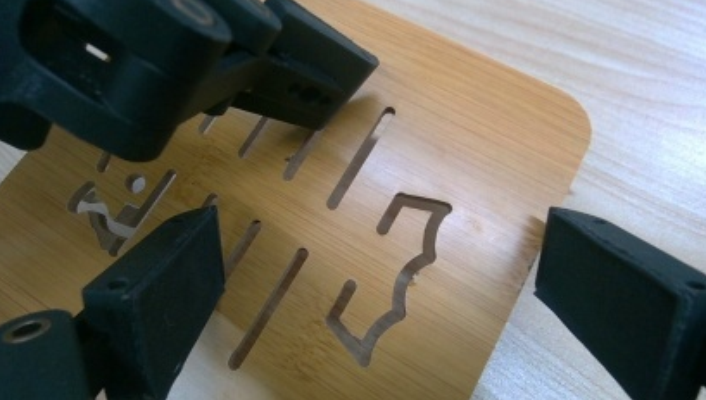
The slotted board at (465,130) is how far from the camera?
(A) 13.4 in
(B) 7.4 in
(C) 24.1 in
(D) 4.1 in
D
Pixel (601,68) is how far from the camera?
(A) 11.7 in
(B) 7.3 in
B
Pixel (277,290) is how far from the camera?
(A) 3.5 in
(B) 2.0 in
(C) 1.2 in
A
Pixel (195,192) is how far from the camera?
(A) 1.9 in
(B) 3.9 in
B
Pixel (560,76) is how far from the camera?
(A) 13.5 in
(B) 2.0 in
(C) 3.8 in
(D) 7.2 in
D
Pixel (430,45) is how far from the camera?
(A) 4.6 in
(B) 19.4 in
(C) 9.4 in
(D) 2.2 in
A
